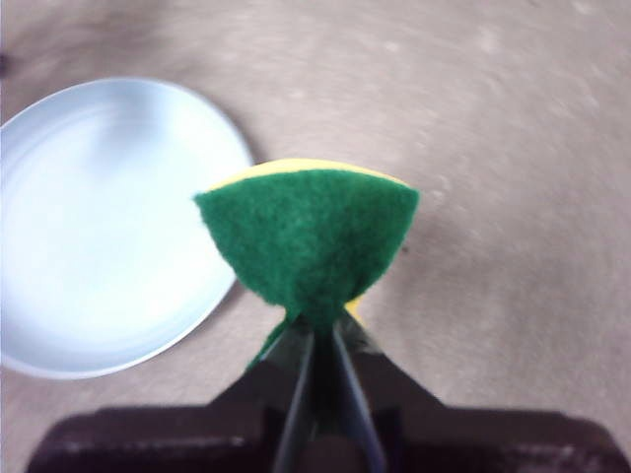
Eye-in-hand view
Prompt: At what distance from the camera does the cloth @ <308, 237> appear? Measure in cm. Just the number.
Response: 12.3

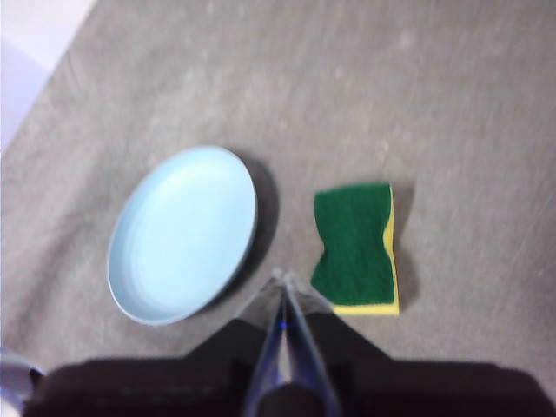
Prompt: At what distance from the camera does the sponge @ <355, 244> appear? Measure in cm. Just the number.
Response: 30.3

